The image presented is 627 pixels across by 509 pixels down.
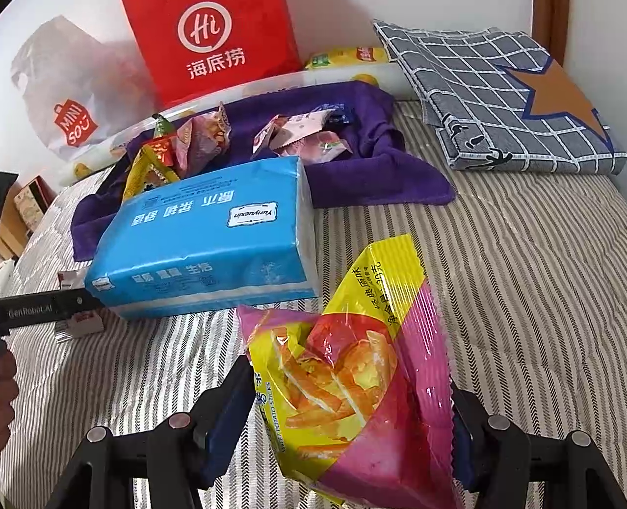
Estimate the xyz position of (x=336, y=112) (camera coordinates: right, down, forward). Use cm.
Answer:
(2.2, -15.7, 30.7)

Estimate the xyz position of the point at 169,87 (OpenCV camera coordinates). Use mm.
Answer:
(-235, -274, 394)

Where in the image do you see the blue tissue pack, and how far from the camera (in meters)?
(206,240), 0.154 meters

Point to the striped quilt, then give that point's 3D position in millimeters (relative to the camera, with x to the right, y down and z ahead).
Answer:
(554,294), at (161, 23, 154)

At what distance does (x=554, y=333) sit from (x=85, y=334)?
0.36 m

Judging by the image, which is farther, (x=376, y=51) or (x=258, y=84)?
(x=376, y=51)

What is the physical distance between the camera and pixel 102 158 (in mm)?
406

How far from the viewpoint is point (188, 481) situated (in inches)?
2.00

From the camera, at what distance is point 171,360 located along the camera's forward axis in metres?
0.17

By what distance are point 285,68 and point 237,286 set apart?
35.8 cm

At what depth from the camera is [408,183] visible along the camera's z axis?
0.722 ft

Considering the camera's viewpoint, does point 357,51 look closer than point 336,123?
No

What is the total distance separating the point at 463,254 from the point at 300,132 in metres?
0.17

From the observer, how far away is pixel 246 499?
115mm

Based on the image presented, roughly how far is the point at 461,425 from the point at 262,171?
0.561ft

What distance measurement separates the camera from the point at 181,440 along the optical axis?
0.06 metres

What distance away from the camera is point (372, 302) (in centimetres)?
9.5

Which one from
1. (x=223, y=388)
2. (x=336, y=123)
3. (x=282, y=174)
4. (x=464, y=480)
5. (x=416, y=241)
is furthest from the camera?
(x=336, y=123)

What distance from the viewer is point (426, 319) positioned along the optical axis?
3.42 inches
